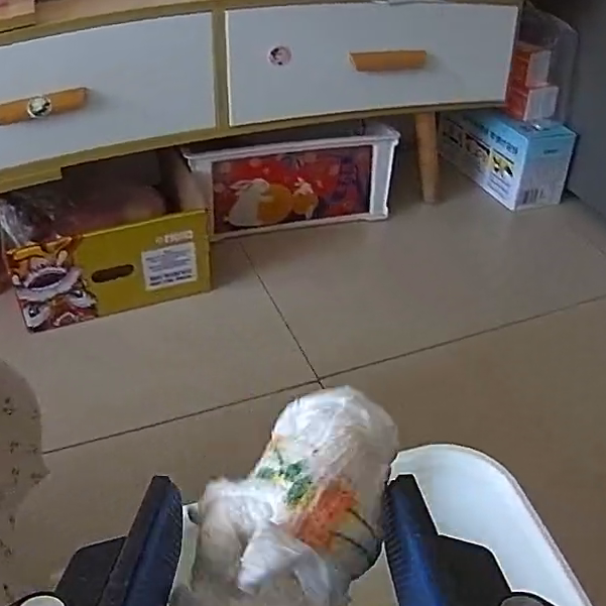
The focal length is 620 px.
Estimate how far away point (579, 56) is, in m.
0.946
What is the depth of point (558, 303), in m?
0.883
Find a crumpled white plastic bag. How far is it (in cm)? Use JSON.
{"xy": [308, 491], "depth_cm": 10.3}
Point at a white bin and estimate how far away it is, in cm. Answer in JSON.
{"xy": [539, 552], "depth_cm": 30.0}
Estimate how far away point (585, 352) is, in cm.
80.3
